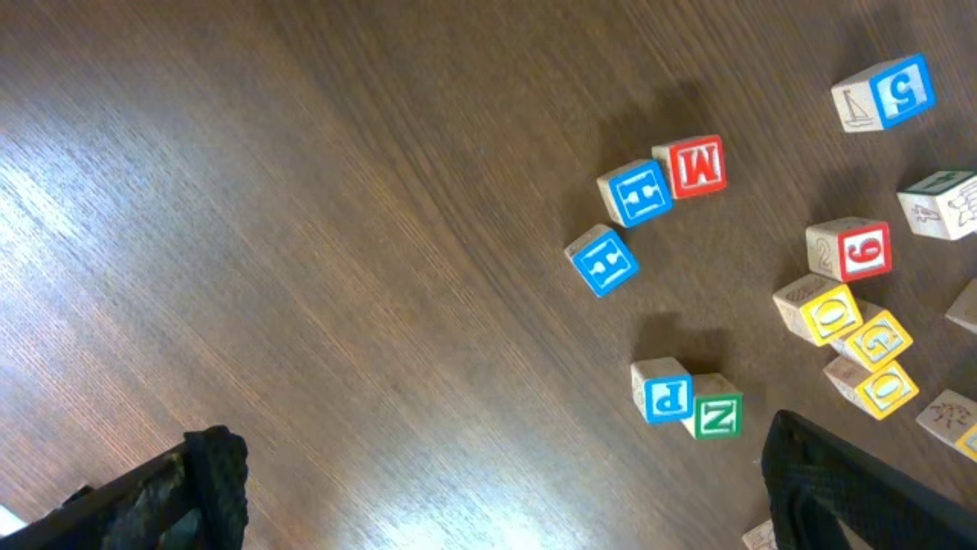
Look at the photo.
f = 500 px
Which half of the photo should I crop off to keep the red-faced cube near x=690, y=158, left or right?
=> left
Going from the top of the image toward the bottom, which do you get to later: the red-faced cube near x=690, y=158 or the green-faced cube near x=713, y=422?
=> the green-faced cube
